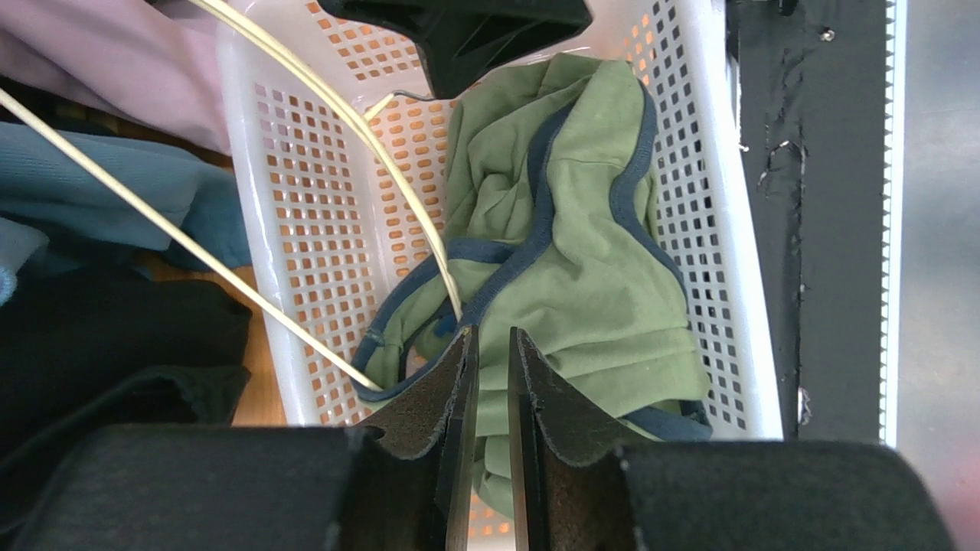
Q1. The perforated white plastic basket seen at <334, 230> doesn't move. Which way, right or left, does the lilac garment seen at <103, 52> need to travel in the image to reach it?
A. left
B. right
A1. B

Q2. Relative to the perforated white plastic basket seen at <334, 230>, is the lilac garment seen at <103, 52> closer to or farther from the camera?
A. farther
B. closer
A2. B

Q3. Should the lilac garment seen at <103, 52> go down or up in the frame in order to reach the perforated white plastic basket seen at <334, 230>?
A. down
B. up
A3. A

